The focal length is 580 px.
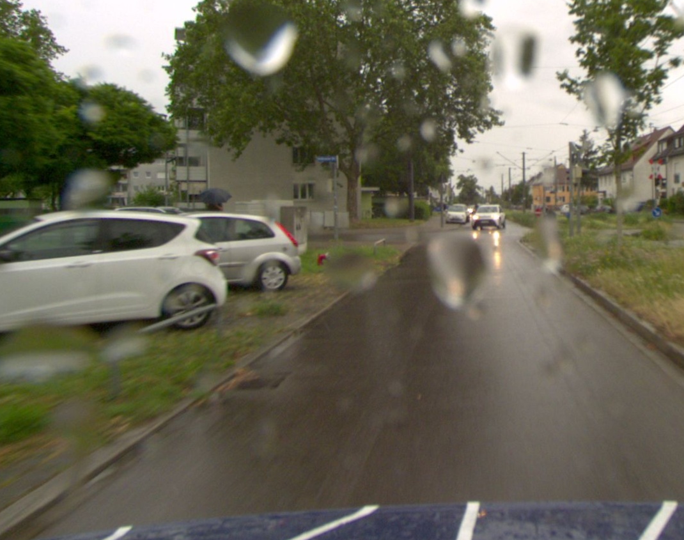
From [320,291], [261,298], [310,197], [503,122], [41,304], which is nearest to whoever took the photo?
[41,304]

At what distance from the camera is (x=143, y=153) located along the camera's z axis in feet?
57.5

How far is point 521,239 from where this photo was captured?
22.9 metres

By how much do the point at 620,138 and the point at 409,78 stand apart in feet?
68.4

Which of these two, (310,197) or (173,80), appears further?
(310,197)

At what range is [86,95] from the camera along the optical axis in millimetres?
17131

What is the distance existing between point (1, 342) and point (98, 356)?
90cm

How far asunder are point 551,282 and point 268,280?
5.56 m

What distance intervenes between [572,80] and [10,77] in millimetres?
10416

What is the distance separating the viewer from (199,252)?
26.3 feet

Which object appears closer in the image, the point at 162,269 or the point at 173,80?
the point at 162,269

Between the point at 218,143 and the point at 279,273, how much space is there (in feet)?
91.3

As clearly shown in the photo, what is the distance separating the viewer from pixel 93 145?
56.2 feet

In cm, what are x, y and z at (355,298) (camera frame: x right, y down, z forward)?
(38, 51, 1118)

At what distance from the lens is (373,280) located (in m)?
13.5

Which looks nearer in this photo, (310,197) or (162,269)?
(162,269)

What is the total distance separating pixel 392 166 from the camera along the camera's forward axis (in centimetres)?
5601

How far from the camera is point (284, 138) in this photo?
3927cm

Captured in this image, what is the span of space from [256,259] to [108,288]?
351 centimetres

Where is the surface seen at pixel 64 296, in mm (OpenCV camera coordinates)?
(-2929, 241, 7432)

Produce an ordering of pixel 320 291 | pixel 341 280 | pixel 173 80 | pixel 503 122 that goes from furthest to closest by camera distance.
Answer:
pixel 173 80, pixel 503 122, pixel 341 280, pixel 320 291

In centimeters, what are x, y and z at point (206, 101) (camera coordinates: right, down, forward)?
(-793, -1055, 3819)

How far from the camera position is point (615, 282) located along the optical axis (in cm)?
906
